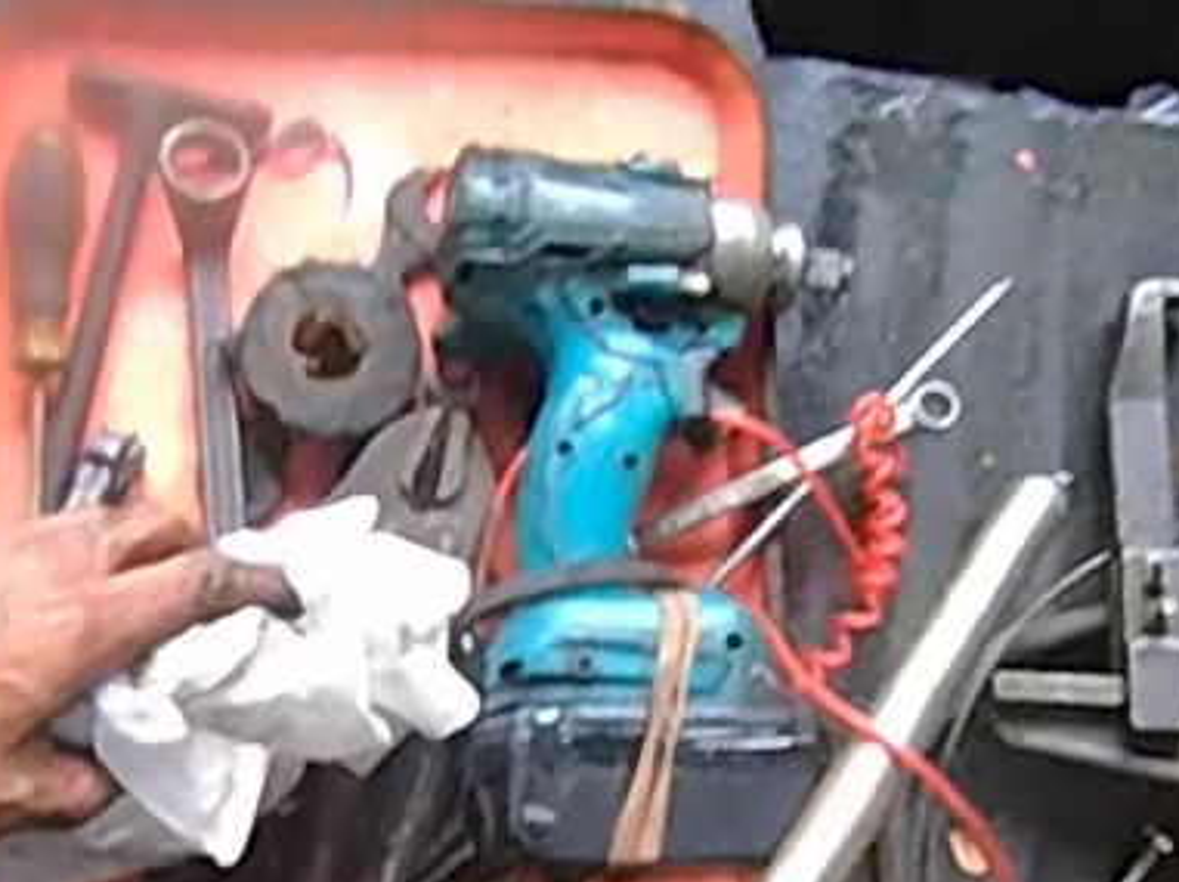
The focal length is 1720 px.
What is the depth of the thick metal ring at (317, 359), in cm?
62.8
